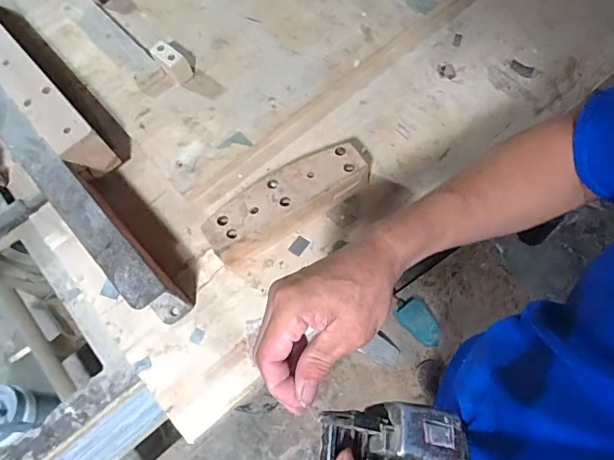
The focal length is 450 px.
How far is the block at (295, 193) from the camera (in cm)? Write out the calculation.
Opposite edges: (209, 245), (363, 152)
Real size: about 26.6 cm
Size in the image = sqrt((363 - 209)^2 + (245 - 152)^2) = 180 px
Depth = focal length * real size / size in the image = 450 * 26.6 / 180 = 66.5 cm
